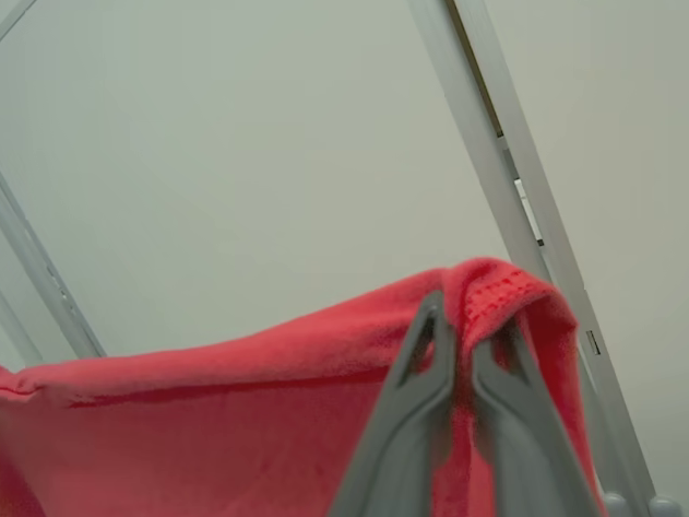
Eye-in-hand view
**Question:** What depth would a depth sensor at the camera report for the surface at (x=351, y=47)? Answer in inches. Round it. Leave out the unit.
**Answer:** 27

**Question:** In terms of distance from the camera, by what margin does the surface at (x=228, y=119) exceed the surface at (x=367, y=62)? Answer in inches. Round it. Leave out the unit.
**Answer:** 6

**Question:** depth from camera for the surface at (x=410, y=134)
Answer in inches. Round it. Leave out the unit.
**Answer:** 27

